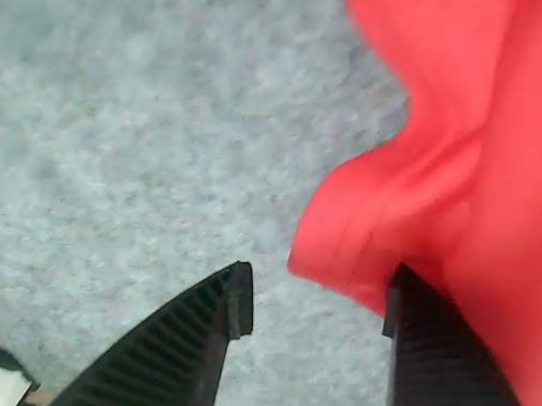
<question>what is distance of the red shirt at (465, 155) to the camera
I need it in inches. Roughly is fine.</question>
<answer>4 inches</answer>
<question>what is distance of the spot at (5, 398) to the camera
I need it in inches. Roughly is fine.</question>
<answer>9 inches</answer>
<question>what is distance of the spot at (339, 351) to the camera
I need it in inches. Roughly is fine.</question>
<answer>7 inches</answer>
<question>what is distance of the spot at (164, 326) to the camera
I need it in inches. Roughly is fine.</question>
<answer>4 inches</answer>
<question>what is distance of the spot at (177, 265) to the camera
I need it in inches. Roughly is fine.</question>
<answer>6 inches</answer>
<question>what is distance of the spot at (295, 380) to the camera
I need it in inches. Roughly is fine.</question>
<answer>7 inches</answer>
